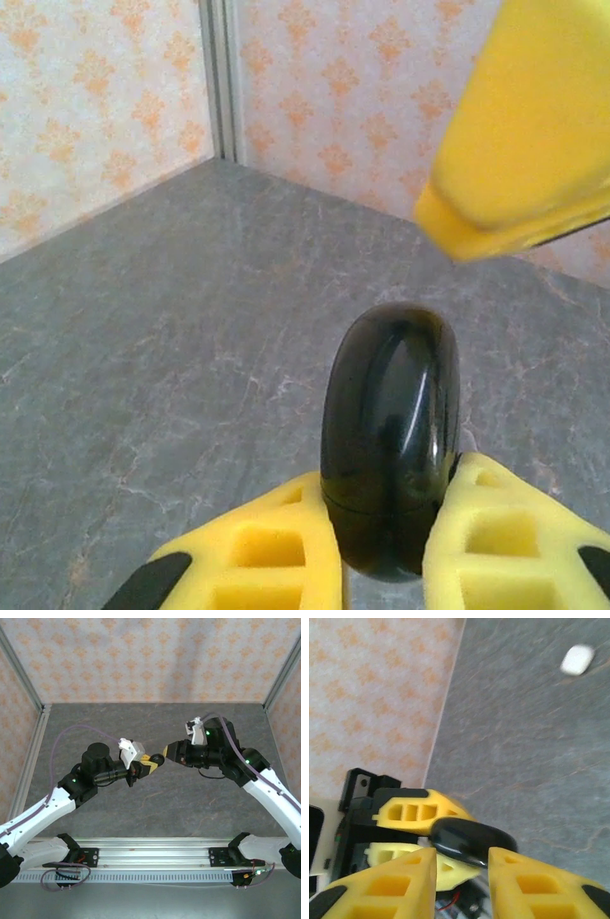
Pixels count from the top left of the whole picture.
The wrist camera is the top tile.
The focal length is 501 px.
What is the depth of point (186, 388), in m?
0.455
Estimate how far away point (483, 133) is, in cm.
7.7
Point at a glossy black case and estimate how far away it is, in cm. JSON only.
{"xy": [388, 445], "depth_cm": 7.1}
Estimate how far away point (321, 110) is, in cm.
75.0
